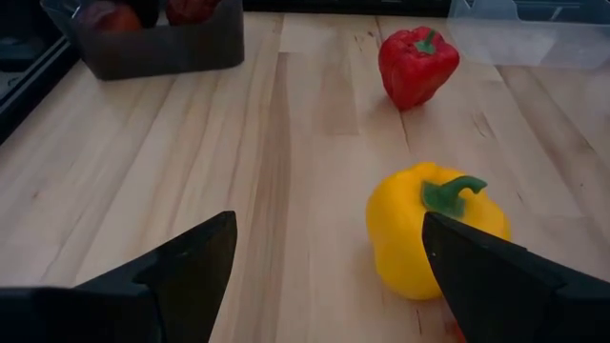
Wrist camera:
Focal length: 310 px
Starting at the dark red apple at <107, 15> and applying the offset to the yellow pepper at <424, 189> twice, on which side of the yellow pepper at <424, 189> do you land, right or left? right
Relative to the yellow pepper at <424, 189>, does the dark red apple belong to the background or the foreground of the shot? the background
Splitting the photo down the middle, which half would be wrong to throw away if the dark red apple is needed, left or right? left
If the wrist turned the camera toward the yellow pepper at <424, 189>, would it be turning right or left? right
Assuming the yellow pepper at <424, 189> and the dark red apple were identical in real size, which would cover more pixels, the yellow pepper at <424, 189> or the dark red apple? the yellow pepper
